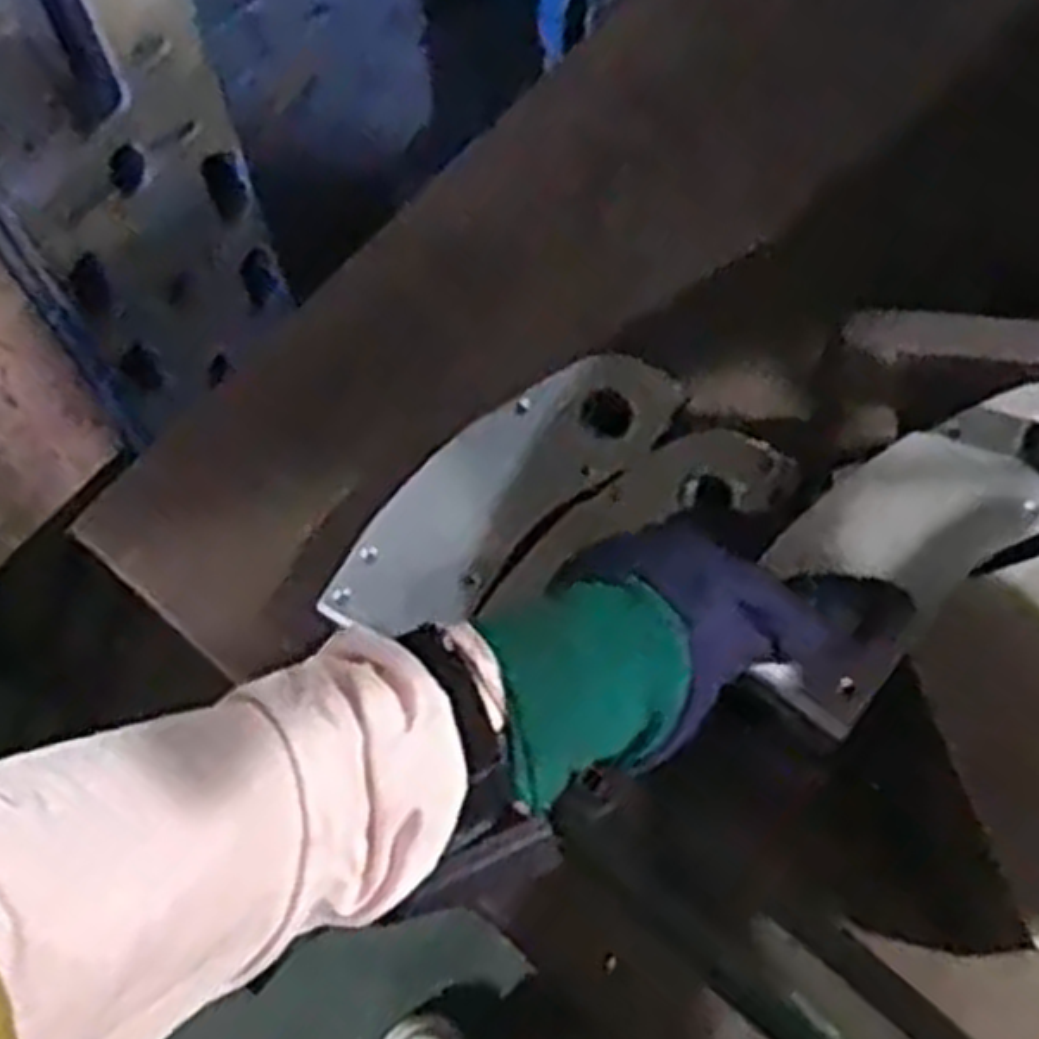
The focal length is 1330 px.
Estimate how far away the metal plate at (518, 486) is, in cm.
59.8
